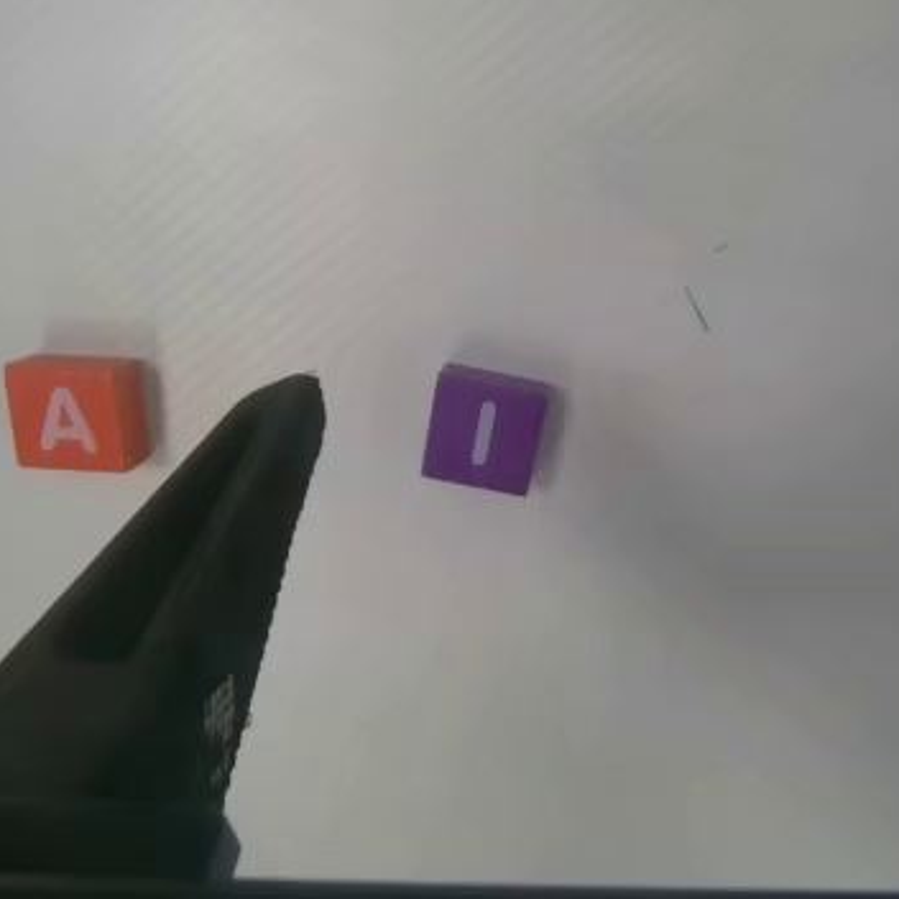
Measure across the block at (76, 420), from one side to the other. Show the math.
Actual span ~ 3.0 cm
Edge pixels: (76, 356), (76, 468)
Apparent span = 468 - 356 = 112 px
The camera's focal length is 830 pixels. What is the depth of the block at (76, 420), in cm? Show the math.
Depth = focal length * actual span / apparent span = 830 * 3.0 / 112 = 22.2 cm
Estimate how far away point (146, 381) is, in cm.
22.7
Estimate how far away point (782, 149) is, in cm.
20.9
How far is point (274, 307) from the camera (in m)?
0.222
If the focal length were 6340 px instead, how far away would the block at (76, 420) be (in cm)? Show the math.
Depth = focal length * actual span / apparent span = 6340 * 3.0 / 112 = 169.8 cm
